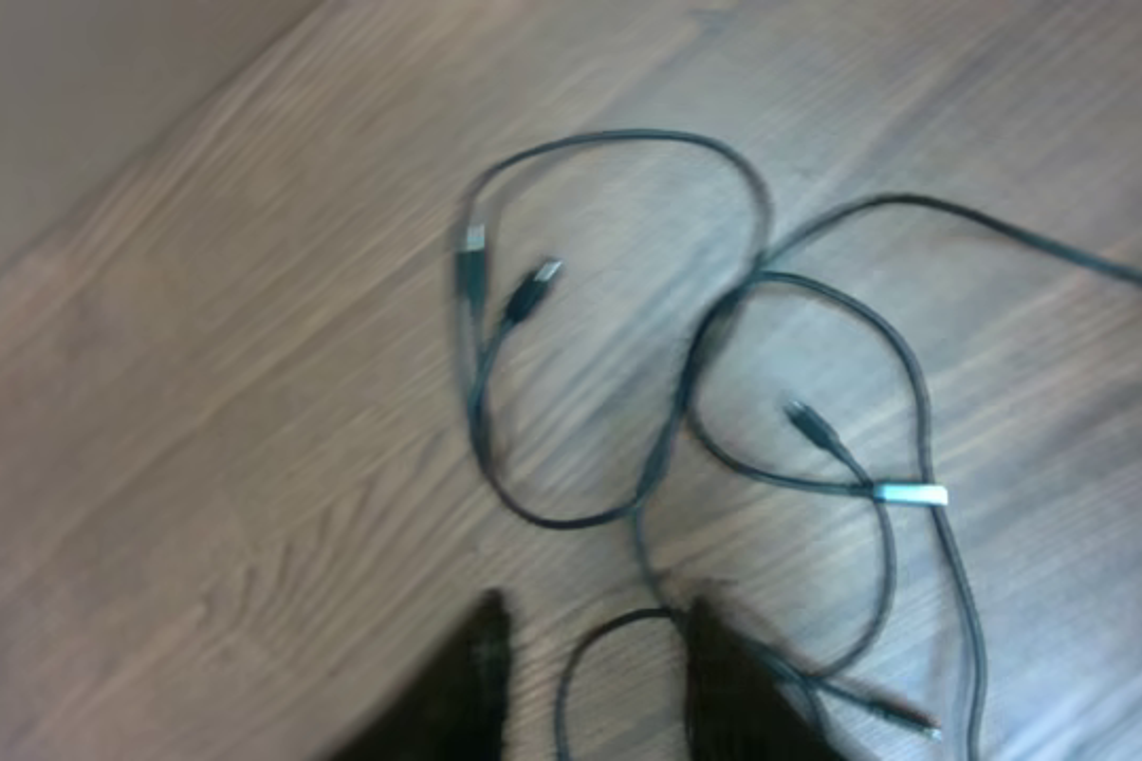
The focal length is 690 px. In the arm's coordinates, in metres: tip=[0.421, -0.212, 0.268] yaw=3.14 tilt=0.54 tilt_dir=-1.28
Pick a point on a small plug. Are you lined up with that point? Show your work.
Small plug: pixel (529, 294)
Spot straight below the gripper: (688, 474)
Gap right in the picture ≈ -0.086 m
Gap up in the picture ≈ 0.096 m
Picture right, in the arm's axes = (cos(yaw), sin(yaw)) = (cos(3.14), sin(3.14)) = (-1.000, 0.002)
Picture up, in the arm's axes = (-sin(yaw), cos(yaw)) = (-0.002, -1.000)
Move = gap right * picture right + gap up * picture up = -0.086 * (-1.000, 0.002) + 0.096 * (-0.002, -1.000) = (0.086, -0.096) m
Target = tip + move = (0.421, -0.212) + (0.086, -0.096) = (0.507, -0.308) m
Length of the move = sqrt(0.086^2 + (-0.096)^2) = 0.129 m
Lined up (within 0.02 m)? 0.129 >= 0.02, so no
